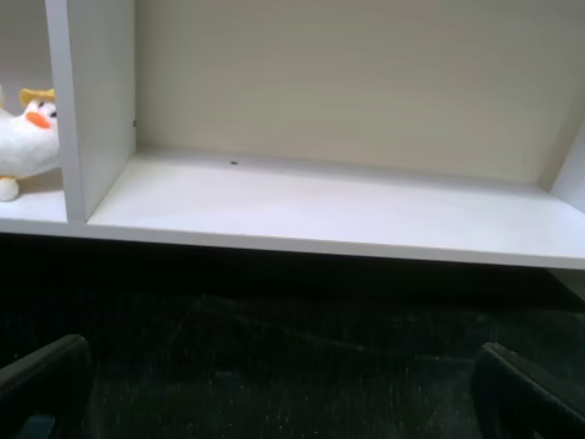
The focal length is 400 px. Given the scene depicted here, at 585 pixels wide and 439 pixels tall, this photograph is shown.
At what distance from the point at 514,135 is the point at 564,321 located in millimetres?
230

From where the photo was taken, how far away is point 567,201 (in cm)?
51.4

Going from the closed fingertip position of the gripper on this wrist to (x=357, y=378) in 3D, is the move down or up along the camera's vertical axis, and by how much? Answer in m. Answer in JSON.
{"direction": "down", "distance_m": 0.096}

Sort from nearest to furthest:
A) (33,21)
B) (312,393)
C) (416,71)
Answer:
(312,393)
(33,21)
(416,71)

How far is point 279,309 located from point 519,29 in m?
0.407

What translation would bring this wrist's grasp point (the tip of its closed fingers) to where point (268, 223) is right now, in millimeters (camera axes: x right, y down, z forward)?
(-18, -28, 236)

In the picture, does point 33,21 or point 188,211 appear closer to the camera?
point 188,211

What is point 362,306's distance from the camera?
403 mm

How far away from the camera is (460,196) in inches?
18.11

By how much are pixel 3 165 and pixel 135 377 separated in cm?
18.9

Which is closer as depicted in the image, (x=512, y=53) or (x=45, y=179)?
(x=45, y=179)

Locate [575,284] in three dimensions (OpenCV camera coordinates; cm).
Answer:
(34.0, 7.8, 48.4)

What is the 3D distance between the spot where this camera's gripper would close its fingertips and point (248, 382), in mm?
224

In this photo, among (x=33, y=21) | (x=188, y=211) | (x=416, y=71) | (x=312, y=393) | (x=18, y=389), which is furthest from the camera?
(x=416, y=71)

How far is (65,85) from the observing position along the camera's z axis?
0.832 feet

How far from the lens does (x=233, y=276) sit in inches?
16.58

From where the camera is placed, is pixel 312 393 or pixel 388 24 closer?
pixel 312 393

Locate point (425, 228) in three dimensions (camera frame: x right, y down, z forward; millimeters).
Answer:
(123, 9, 372)

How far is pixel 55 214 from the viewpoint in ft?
0.972

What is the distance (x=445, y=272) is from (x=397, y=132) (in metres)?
0.181

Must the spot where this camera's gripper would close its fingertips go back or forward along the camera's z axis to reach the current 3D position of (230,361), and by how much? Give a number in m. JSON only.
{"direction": "forward", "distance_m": 0.217}

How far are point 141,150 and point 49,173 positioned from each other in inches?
4.34

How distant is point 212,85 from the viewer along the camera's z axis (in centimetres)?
44.7

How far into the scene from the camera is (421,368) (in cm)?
33.8

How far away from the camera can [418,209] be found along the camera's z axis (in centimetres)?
41.2

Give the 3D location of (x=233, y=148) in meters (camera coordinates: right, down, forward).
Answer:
(-0.072, -0.086, 0.483)

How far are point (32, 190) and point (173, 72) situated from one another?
0.644 feet
